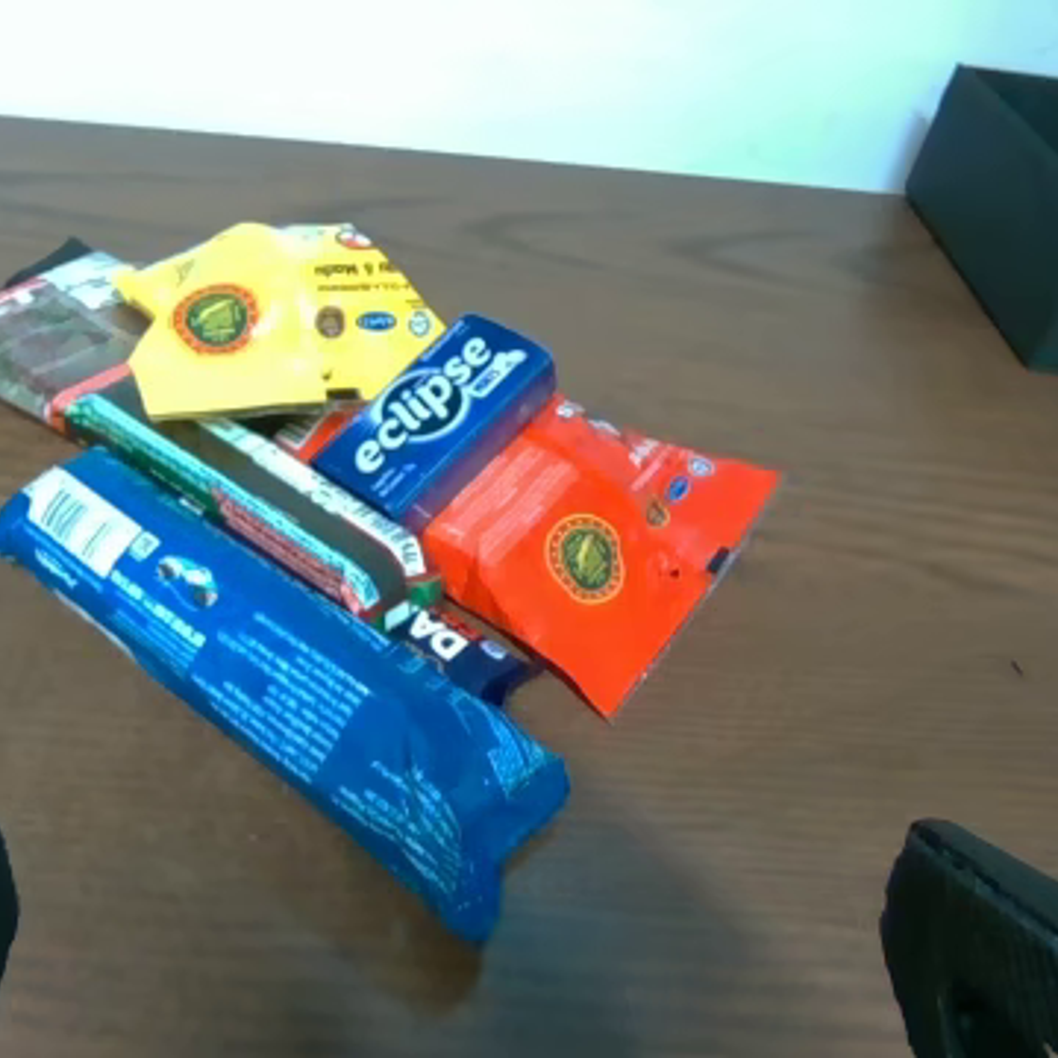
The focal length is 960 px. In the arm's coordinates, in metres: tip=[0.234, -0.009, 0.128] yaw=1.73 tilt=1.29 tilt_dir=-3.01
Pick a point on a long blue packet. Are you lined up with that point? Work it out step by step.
Long blue packet: at (274, 692)
Spot straight below the gripper: below the picture
Gap right in the picture ≈ -0.031 m
Gap up in the picture ≈ 0.100 m
Picture right, in the arm's axes = (cos(yaw), sin(yaw)) = (cos(1.73), sin(1.73)) = (-0.159, 0.987)
Picture up, in the arm's axes = (-sin(yaw), cos(yaw)) = (-0.987, -0.159)
Move = gap right * picture right + gap up * picture up = -0.031 * (-0.159, 0.987) + 0.100 * (-0.987, -0.159) = (-0.094, -0.046) m
New position = tip + move = (0.234, -0.009) + (-0.094, -0.046) = (0.140, -0.055) m
Length of the move = sqrt((-0.094)^2 + (-0.046)^2) = 0.105 m
Lined up (within 0.02 m)? 0.105 >= 0.02, so no
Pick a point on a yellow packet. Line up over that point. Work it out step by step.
Yellow packet: at (265, 318)
Spot straight below the gripper: below the picture
Gap right in the picture ≈ -0.050 m
Gap up in the picture ≈ 0.226 m
Picture right, in the arm's axes = (cos(yaw), sin(yaw)) = (cos(1.73), sin(1.73)) = (-0.159, 0.987)
Picture up, in the arm's axes = (-sin(yaw), cos(yaw)) = (-0.987, -0.159)
Move = gap right * picture right + gap up * picture up = -0.050 * (-0.159, 0.987) + 0.226 * (-0.987, -0.159) = (-0.215, -0.085) m
New position = tip + move = (0.234, -0.009) + (-0.215, -0.085) = (0.019, -0.094) m
Length of the move = sqrt((-0.215)^2 + (-0.085)^2) = 0.231 m
Lined up before the move (within 0.02 m)? 0.231 >= 0.02, so no
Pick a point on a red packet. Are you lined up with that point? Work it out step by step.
Red packet: at (583, 545)
Spot straight below the gripper: below the picture
Gap right in the picture ≈ 0.055 m
Gap up in the picture ≈ 0.166 m
Picture right, in the arm's axes = (cos(yaw), sin(yaw)) = (cos(1.73), sin(1.73)) = (-0.159, 0.987)
Picture up, in the arm's axes = (-sin(yaw), cos(yaw)) = (-0.987, -0.159)
Move = gap right * picture right + gap up * picture up = 0.055 * (-0.159, 0.987) + 0.166 * (-0.987, -0.159) = (-0.173, 0.028) m
New position = tip + move = (0.234, -0.009) + (-0.173, 0.028) = (0.061, 0.019) m
Length of the move = sqrt((-0.173)^2 + 0.028^2) = 0.175 m
Lined up (within 0.02 m)? 0.175 >= 0.02, so no
